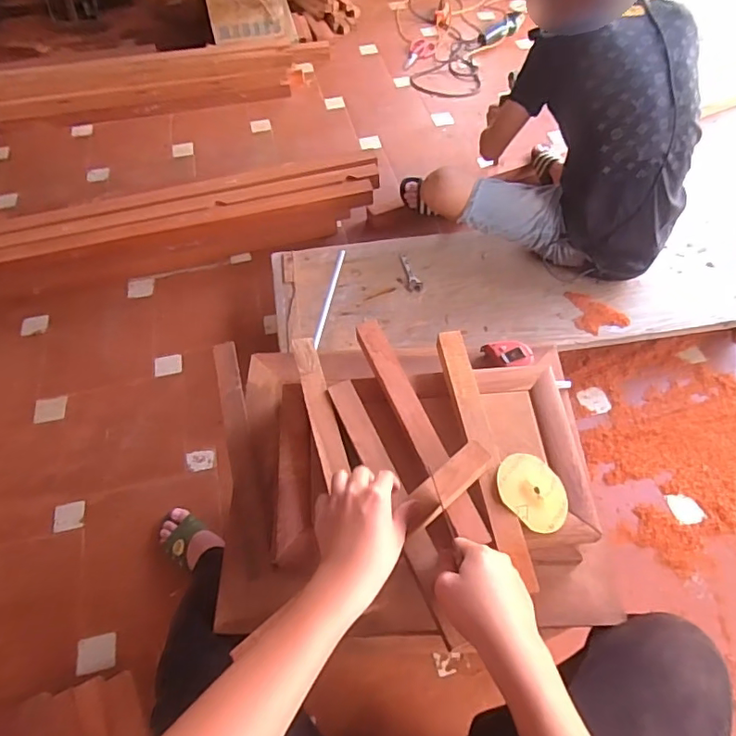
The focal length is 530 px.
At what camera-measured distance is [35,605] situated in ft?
3.625

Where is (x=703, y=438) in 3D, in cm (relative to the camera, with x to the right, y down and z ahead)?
(78.8, 16.7, 124.9)

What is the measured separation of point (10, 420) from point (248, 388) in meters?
0.943

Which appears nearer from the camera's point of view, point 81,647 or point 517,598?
point 517,598

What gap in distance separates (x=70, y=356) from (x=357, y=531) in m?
1.308

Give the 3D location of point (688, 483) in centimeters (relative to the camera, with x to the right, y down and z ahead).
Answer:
(72.4, 26.1, 119.9)

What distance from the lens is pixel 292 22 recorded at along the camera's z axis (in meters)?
2.463

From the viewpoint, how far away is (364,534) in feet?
1.596

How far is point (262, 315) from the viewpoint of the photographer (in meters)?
1.514

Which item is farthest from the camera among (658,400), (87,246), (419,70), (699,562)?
(419,70)

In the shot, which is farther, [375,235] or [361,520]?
[375,235]

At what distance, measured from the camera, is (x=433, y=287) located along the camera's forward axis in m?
1.373

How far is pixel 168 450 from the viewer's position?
1.297m

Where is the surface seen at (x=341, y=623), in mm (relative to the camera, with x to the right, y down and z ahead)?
(-22, 212, 440)

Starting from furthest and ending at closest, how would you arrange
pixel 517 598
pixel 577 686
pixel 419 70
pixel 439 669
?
1. pixel 419 70
2. pixel 439 669
3. pixel 577 686
4. pixel 517 598

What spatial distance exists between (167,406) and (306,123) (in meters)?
1.322

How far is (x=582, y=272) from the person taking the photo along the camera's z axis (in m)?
1.360

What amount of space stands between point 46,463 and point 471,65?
7.299 ft

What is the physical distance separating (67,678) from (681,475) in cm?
135.6

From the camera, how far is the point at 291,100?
2.185 m

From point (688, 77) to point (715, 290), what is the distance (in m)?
0.516

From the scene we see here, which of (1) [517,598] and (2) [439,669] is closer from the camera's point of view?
(1) [517,598]

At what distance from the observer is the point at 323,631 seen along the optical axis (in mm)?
430
